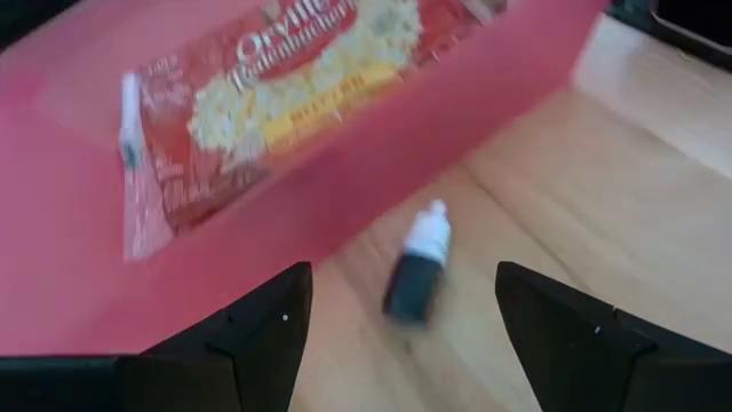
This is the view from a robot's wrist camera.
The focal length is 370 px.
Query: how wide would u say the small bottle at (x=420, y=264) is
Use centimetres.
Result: 1.7 cm.
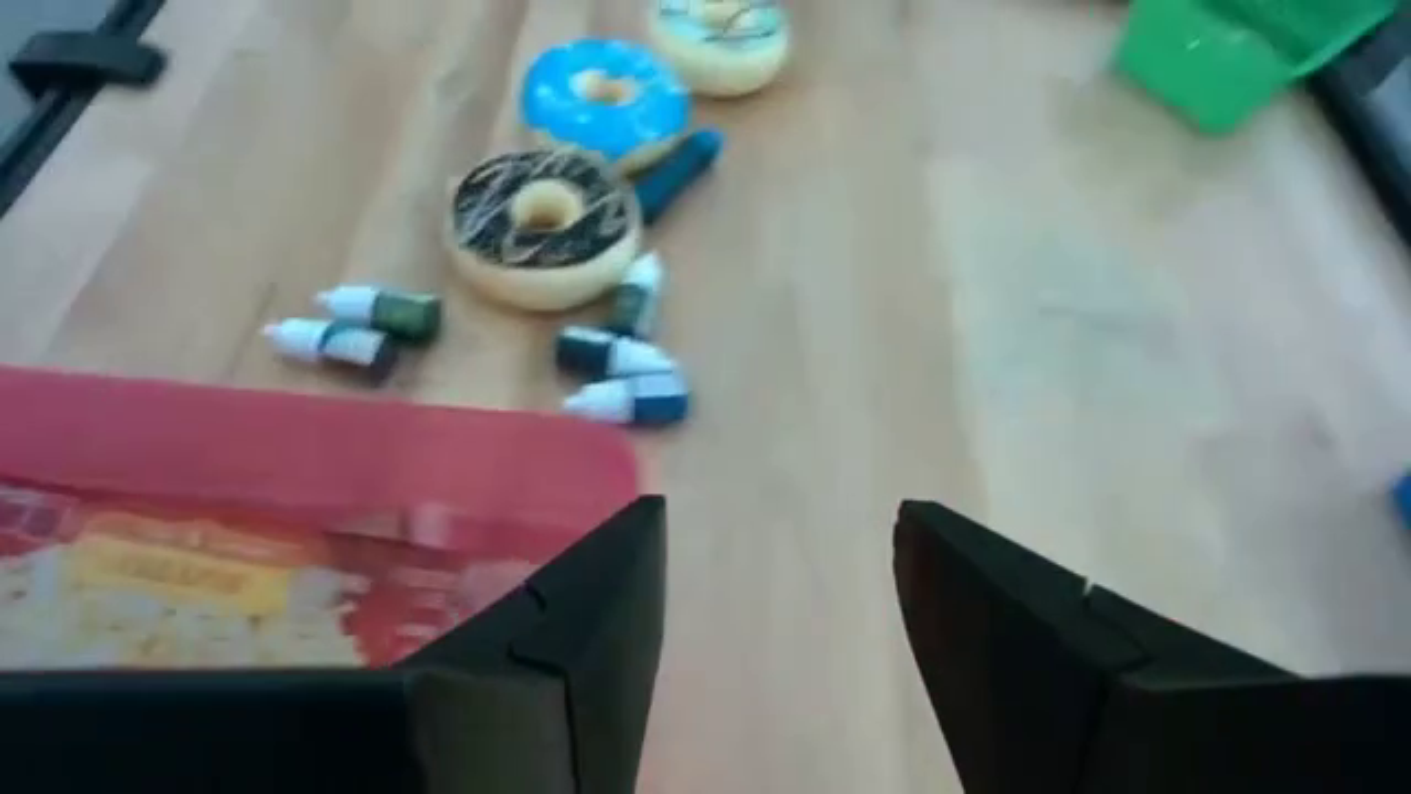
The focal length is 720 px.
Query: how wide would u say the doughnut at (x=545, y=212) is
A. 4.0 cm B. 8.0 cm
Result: B. 8.0 cm
